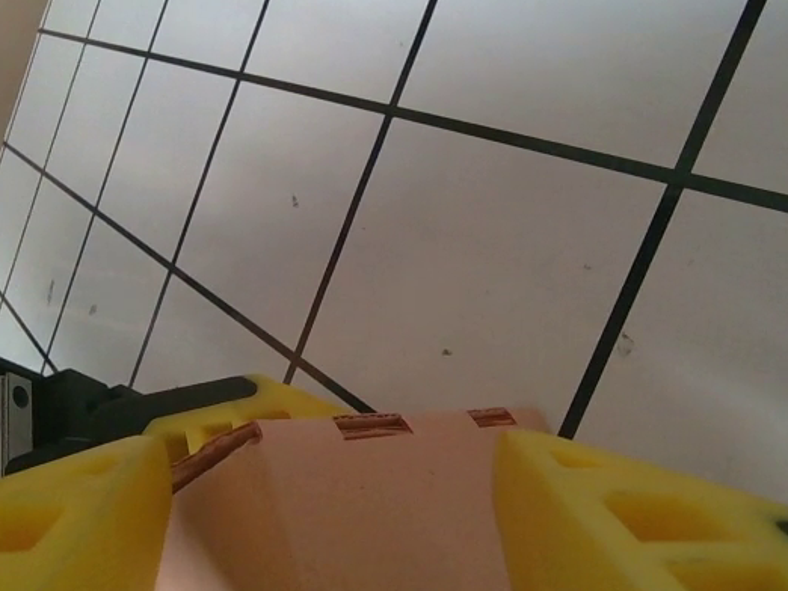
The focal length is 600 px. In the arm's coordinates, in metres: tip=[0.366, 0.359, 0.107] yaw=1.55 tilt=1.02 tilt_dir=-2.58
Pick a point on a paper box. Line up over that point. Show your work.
Paper box: pixel (346, 511)
Where the gripper would land: (465, 457)
Error right in the image ≈ -0.004 m
Error up in the image ≈ -0.008 m
Image right, in the arm's axes = (cos(yaw), sin(yaw)) = (cos(1.55), sin(1.55)) = (0.021, 1.000)
Image up, in the arm's axes = (-sin(yaw), cos(yaw)) = (-1.000, 0.021)
Move = error right × image right + error up × image up = -0.004 × (0.021, 1.000) + (-0.008) × (-1.000, 0.021) = (0.008, -0.004) m
New position = tip + move = (0.366, 0.359) + (0.008, -0.004) = (0.374, 0.355) m
Length of the move = √(0.008² + (-0.004)²) = 0.009 m
Lined up already (within 0.02 m)? 0.009 < 0.02, so yes
